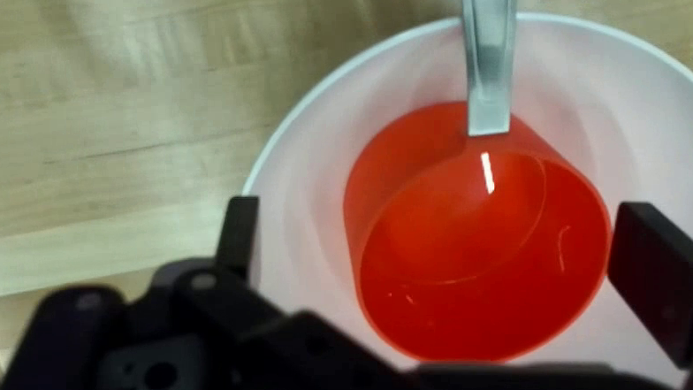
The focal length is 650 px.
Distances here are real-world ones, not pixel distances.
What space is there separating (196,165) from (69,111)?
0.058 metres

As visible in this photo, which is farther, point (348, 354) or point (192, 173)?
point (192, 173)

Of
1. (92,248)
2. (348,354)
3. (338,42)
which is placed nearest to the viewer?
(348,354)

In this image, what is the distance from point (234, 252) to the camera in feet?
0.419

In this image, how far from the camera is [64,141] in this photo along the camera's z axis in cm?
27.3

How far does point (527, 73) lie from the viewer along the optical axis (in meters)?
0.232

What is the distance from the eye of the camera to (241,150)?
0.277 metres

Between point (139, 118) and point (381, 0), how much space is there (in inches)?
4.45

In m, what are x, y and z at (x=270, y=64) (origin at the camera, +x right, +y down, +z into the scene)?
(-0.032, -0.055, 0.266)

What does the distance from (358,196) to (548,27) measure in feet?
0.286

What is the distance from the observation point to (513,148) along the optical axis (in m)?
0.205

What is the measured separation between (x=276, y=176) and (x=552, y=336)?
0.113 metres

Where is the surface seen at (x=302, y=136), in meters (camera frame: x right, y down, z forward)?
(-0.015, -0.020, 0.220)

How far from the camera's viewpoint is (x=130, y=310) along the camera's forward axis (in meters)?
0.113

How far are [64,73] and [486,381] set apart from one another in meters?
0.231

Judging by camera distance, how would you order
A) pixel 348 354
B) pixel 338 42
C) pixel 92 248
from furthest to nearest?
1. pixel 92 248
2. pixel 338 42
3. pixel 348 354

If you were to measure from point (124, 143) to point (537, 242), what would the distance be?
177 millimetres

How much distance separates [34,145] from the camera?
0.273m

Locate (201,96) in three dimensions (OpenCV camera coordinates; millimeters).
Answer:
(-61, -41, 269)

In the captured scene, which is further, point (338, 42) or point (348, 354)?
point (338, 42)

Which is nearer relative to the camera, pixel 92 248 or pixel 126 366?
pixel 126 366

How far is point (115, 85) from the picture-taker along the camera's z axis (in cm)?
26.6

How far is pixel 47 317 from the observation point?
0.103 m
